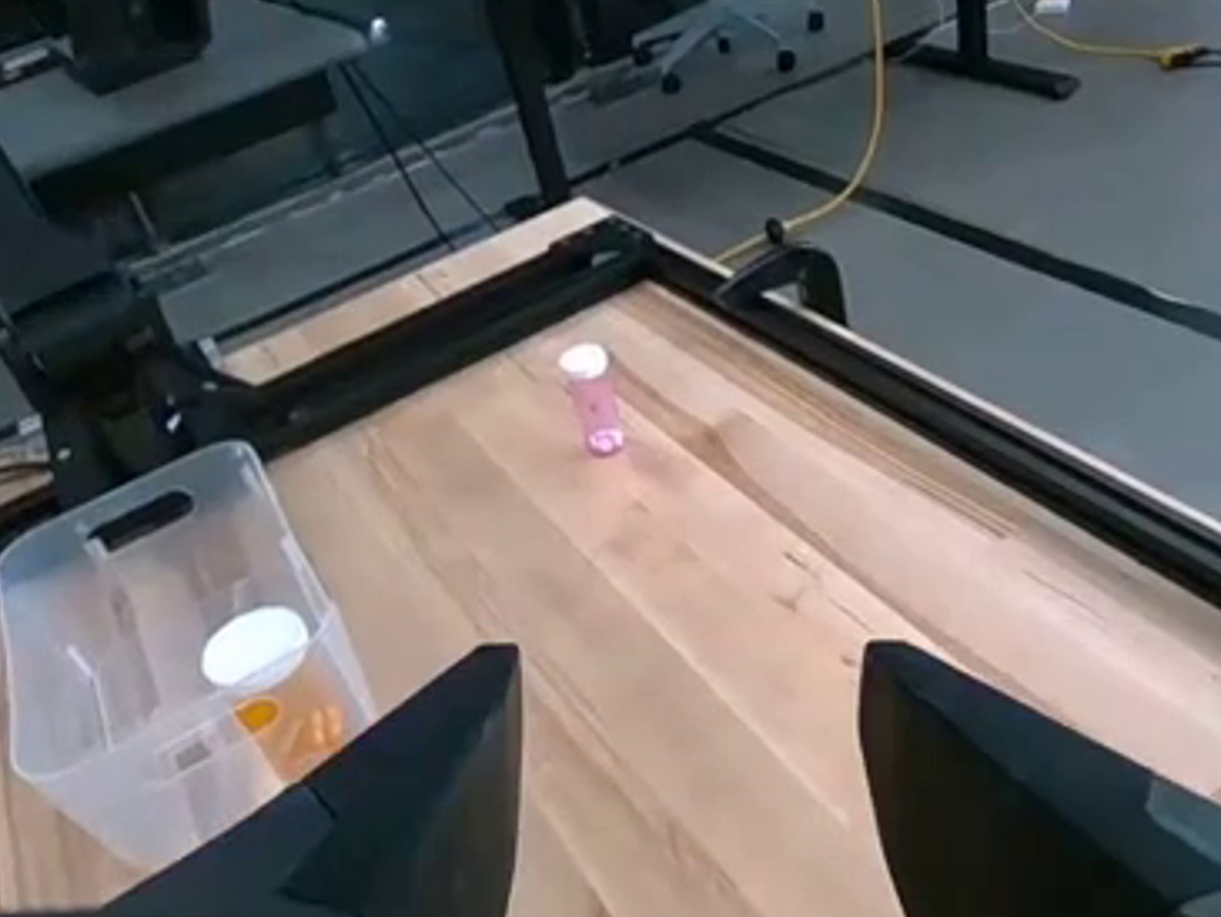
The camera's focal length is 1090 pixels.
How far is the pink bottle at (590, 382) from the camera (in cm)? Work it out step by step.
Physical span ≈ 6.7 cm
Opposite edges: (578, 344), (614, 452)
Span in the image = sqrt((614 - 578)^2 + (452 - 344)^2) = 114 px
Depth = focal length * physical span / span in the image = 1090 * 6.7 / 114 = 64.1 cm
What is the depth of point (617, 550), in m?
0.569
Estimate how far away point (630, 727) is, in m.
0.472
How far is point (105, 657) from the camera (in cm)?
58.3
